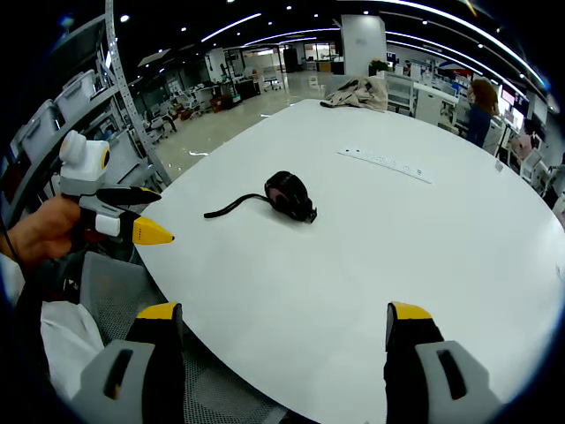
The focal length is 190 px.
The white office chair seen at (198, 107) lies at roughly 164.4 inches from the camera.
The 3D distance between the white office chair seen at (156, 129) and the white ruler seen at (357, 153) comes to 190.6 inches.
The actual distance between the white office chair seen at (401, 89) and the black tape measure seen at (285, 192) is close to 124.6 inches.
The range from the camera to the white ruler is 20.4 inches.
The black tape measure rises 3.3 inches from the work surface.
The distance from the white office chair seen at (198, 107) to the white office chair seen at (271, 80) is 98.7 inches.
